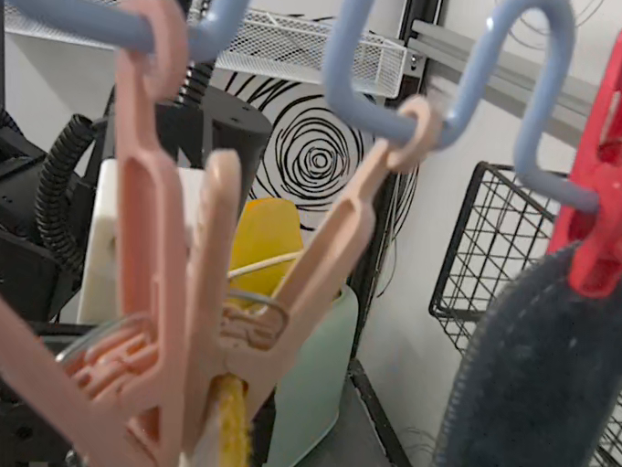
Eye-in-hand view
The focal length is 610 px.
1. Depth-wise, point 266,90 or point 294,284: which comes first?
Point 294,284
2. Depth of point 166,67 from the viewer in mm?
81 mm
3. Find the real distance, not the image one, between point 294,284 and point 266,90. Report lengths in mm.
675 mm
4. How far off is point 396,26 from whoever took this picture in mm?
772 mm
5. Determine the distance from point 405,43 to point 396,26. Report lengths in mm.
28 mm
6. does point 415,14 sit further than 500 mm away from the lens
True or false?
True
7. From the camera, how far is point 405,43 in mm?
758 mm
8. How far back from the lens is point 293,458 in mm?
611 mm
